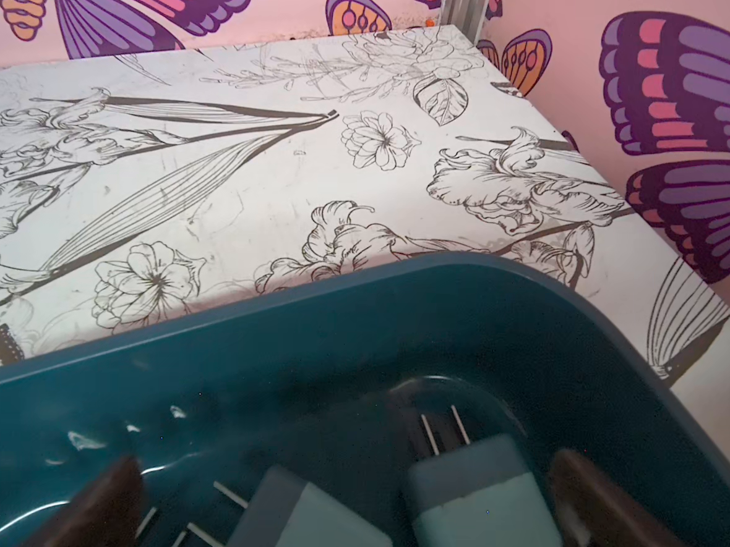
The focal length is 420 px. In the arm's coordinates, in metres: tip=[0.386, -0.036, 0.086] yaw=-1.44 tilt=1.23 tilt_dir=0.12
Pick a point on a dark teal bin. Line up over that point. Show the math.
Dark teal bin: at (289, 378)
Spot straight below the gripper: (345, 533)
Error right in the picture ≈ -0.023 m
Error up in the picture ≈ 0.047 m
Picture right, in the arm's axes = (cos(yaw), sin(yaw)) = (cos(-1.44), sin(-1.44)) = (0.130, -0.991)
Picture up, in the arm's axes = (-sin(yaw), cos(yaw)) = (0.991, 0.130)
Move = error right × picture right + error up × picture up = -0.023 × (0.130, -0.991) + 0.047 × (0.991, 0.130) = (0.044, 0.029) m
New position = tip + move = (0.386, -0.036) + (0.044, 0.029) = (0.430, -0.007) m
Distance to move = √(0.044² + 0.029²) = 0.053 m
Already lined up (within 0.02 m)? 0.053 ≥ 0.02, so no
